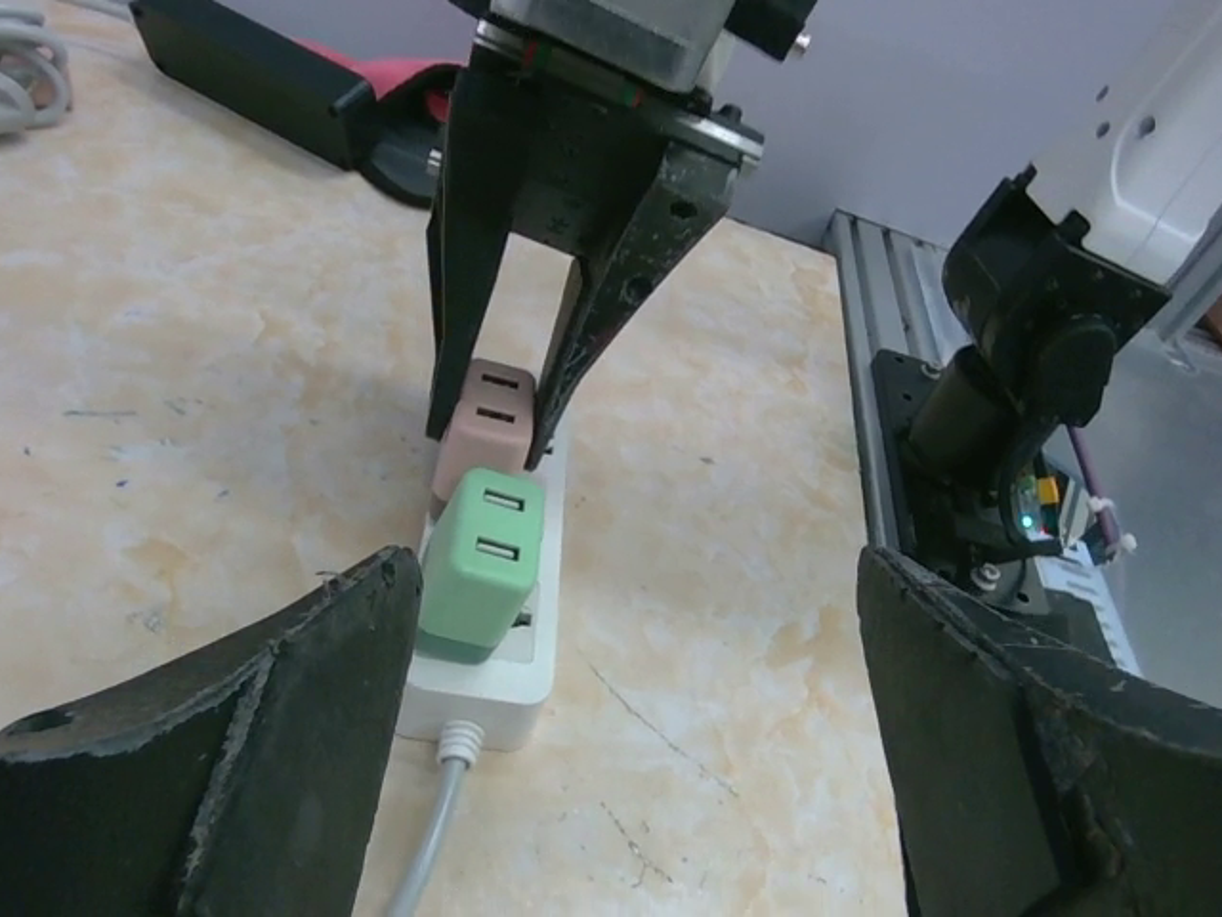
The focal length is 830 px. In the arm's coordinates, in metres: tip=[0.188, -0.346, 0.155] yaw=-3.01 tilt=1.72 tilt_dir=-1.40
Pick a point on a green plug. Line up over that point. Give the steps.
Green plug: pixel (482, 554)
Spot straight below the gripper: (512, 887)
Gap right in the picture ≈ -0.027 m
Gap up in the picture ≈ 0.055 m
Picture right, in the arm's axes = (cos(yaw), sin(yaw)) = (cos(-3.01), sin(-3.01)) = (-0.991, -0.131)
Picture up, in the arm's axes = (-sin(yaw), cos(yaw)) = (0.131, -0.991)
Move = gap right * picture right + gap up * picture up = -0.027 * (-0.991, -0.131) + 0.055 * (0.131, -0.991) = (0.034, -0.051) m
Target = tip + move = (0.188, -0.346) + (0.034, -0.051) = (0.222, -0.397) m
Length of the move = sqrt(0.034^2 + (-0.051)^2) = 0.061 m
Lined up before the move (within 0.02 m)? 0.061 >= 0.02, so no
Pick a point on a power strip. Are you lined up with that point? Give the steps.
Power strip: pixel (493, 692)
Spot straight below the gripper: (512, 887)
Gap right in the picture ≈ -0.015 m
Gap up in the picture ≈ 0.044 m
Picture right, in the arm's axes = (cos(yaw), sin(yaw)) = (cos(-3.01), sin(-3.01)) = (-0.991, -0.131)
Picture up, in the arm's axes = (-sin(yaw), cos(yaw)) = (0.131, -0.991)
Move = gap right * picture right + gap up * picture up = -0.015 * (-0.991, -0.131) + 0.044 * (0.131, -0.991) = (0.021, -0.042) m
Target = tip + move = (0.188, -0.346) + (0.021, -0.042) = (0.209, -0.388) m
Length of the move = sqrt(0.021^2 + (-0.042)^2) = 0.047 m
Lined up (within 0.02 m)? 0.047 >= 0.02, so no
